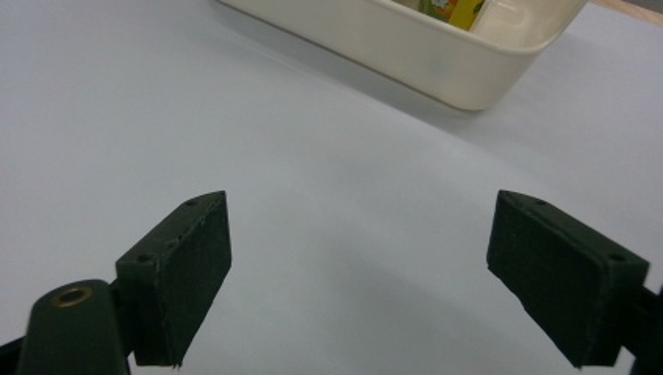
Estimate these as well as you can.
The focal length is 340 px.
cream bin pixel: column 407, row 47
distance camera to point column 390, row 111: 7.6 inches
